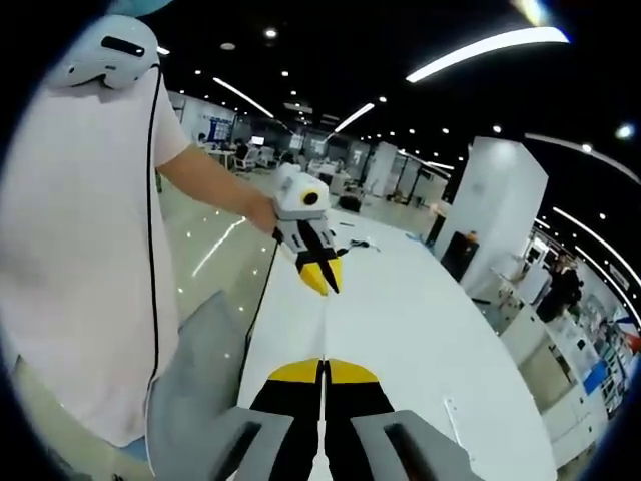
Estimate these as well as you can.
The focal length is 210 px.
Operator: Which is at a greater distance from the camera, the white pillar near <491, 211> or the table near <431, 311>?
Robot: The white pillar is more distant.
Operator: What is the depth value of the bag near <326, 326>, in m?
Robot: Estimated at 0.648 m.
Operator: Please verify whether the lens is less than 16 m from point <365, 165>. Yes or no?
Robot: Yes.
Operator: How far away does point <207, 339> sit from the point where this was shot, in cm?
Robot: Its depth is about 37.4 cm.
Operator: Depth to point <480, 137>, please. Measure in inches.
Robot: Roughly 92.8 in.
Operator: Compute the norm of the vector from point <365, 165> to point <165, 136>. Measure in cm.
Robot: It comes to 696.1 cm.
